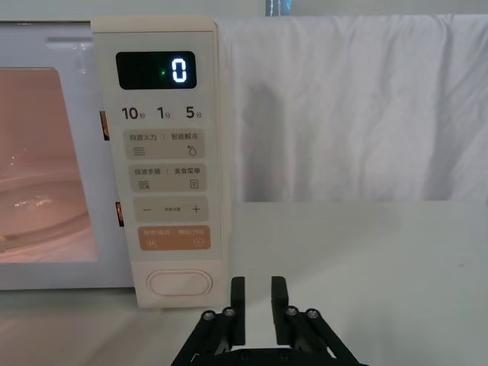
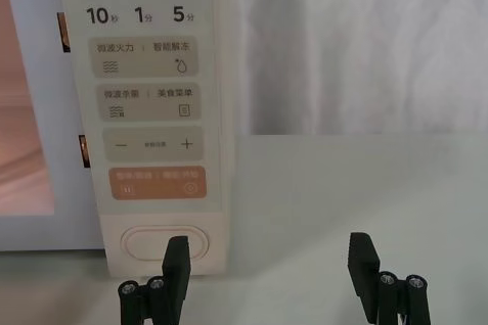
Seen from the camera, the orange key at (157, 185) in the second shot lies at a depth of 24.9cm.
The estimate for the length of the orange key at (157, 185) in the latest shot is 5.9cm.
